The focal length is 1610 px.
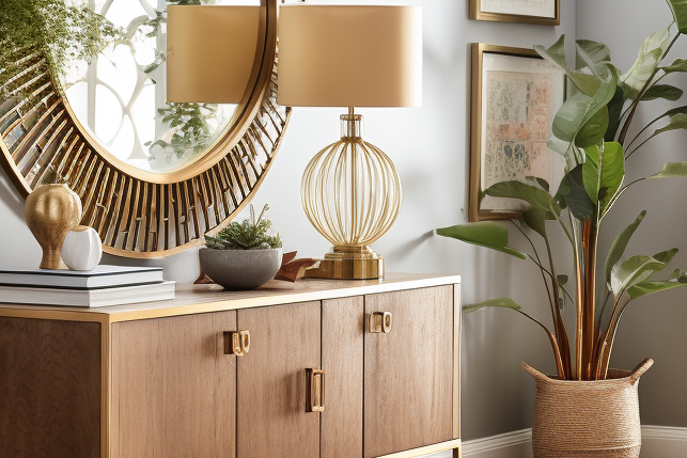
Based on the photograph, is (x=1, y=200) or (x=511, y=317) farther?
(x=511, y=317)

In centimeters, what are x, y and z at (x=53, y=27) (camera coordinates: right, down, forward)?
(-62, -43, 346)

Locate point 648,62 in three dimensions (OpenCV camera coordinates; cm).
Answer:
(104, -57, 545)

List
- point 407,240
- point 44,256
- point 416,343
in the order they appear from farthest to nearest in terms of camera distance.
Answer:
1. point 407,240
2. point 416,343
3. point 44,256

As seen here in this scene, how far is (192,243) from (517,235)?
1826 millimetres

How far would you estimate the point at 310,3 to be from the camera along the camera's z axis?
4.69 m

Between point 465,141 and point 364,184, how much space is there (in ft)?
2.88

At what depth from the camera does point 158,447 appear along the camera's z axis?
3.48 metres

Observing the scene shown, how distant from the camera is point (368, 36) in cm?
423

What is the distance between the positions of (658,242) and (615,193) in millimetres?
680

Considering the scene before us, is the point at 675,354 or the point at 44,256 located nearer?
the point at 44,256

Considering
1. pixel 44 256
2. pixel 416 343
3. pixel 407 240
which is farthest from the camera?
pixel 407 240

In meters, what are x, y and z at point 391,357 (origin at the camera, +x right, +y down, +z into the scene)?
(0.13, 0.34, 4.23)

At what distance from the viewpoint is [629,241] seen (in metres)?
5.96

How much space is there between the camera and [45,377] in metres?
3.44

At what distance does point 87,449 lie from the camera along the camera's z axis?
338 cm

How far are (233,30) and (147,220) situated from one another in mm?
618

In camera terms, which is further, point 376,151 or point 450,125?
point 450,125

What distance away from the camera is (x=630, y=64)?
5980 mm

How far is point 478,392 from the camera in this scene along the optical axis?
5.56 m

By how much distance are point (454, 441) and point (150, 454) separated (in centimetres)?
126

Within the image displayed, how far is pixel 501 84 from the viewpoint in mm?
5673

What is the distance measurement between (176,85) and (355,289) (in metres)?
0.71
